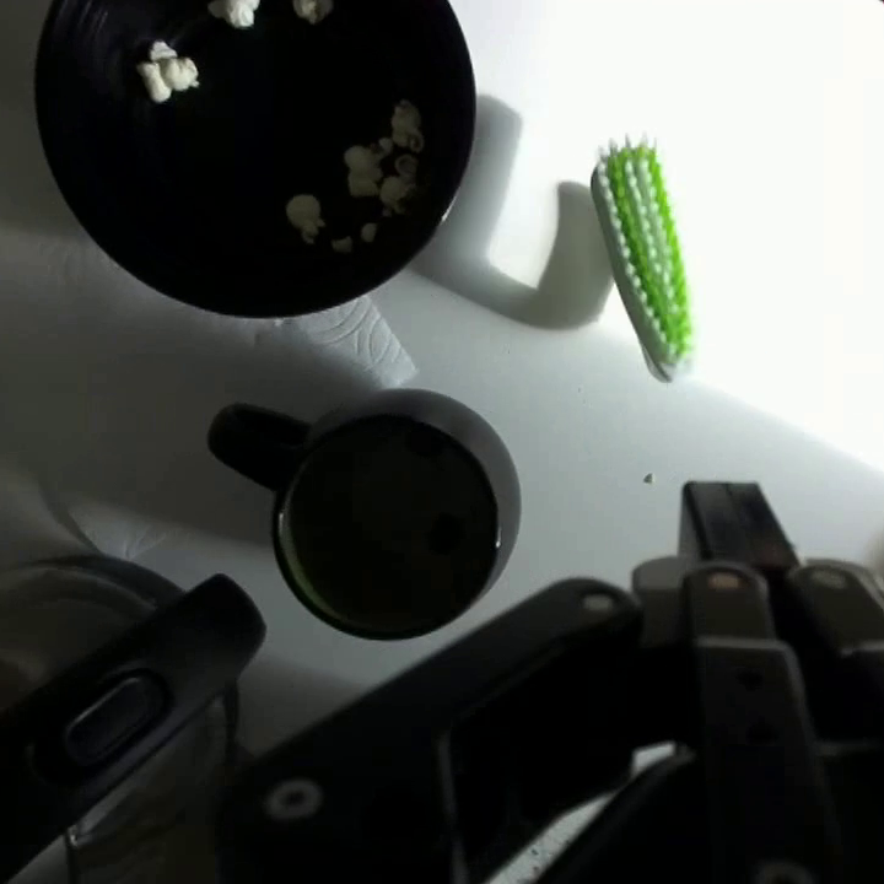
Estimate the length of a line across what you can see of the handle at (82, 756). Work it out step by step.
Real size ≈ 3.5 cm
Edges: (38, 690), (107, 793)
Size in the image = √((107 − 38)² + (793 − 690)²) = 124 px
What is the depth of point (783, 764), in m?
0.084
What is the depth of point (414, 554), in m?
0.357
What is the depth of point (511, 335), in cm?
45.1
